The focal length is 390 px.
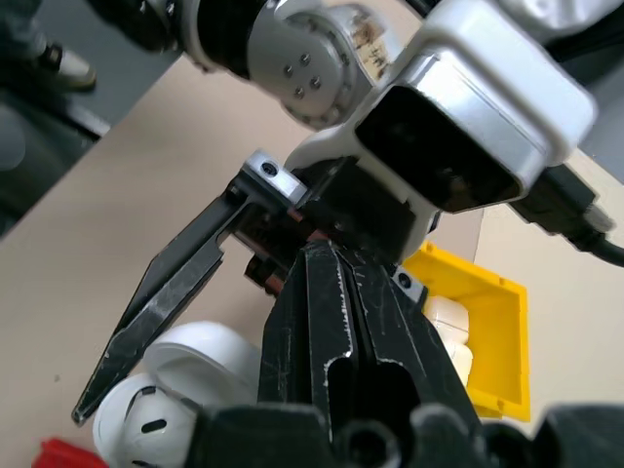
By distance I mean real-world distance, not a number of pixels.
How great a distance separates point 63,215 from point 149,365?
228 millimetres

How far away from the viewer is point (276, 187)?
11.9 cm

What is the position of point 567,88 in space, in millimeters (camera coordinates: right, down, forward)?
(64, -35, 93)

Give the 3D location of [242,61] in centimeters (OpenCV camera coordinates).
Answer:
(-3.5, -9.3, 20.8)

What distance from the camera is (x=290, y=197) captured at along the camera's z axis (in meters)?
0.119

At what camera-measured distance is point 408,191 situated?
12.7cm

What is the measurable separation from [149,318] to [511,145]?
3.81 inches

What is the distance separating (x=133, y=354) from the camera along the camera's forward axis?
0.095 m

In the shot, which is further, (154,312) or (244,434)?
(154,312)

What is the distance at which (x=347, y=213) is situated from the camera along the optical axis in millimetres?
120

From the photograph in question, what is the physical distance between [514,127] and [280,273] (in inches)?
3.38

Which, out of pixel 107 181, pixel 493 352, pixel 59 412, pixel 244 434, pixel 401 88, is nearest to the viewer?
pixel 244 434

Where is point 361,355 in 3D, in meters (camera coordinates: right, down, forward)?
(0.009, 0.020, 0.062)

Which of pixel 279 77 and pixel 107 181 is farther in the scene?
pixel 107 181

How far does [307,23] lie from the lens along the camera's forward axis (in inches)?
7.11

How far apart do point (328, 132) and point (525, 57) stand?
0.063 m

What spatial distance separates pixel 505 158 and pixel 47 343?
276 millimetres

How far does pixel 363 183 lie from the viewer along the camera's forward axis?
0.124 metres

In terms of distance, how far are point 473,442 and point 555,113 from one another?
79 mm

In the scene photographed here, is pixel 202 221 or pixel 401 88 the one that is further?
pixel 202 221

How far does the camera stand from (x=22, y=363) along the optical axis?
234 mm

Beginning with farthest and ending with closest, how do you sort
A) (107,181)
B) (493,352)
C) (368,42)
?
1. (493,352)
2. (107,181)
3. (368,42)

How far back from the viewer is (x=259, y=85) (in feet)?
0.701
